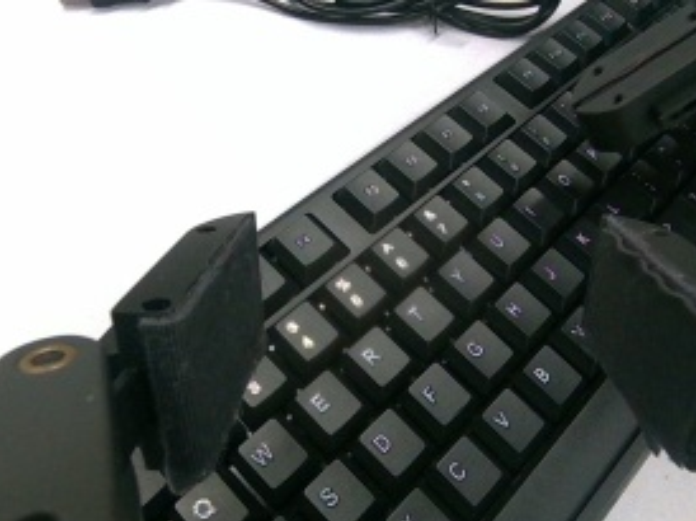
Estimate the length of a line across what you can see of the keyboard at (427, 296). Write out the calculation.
Physical size ~ 12.7 cm
Opposite edges: (297, 205), (646, 451)
Apparent size = sqrt((646 - 297)**2 + (451 - 205)**2) = 427 px
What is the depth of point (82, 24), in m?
0.225
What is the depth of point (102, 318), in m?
0.168
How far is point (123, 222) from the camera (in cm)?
18.4
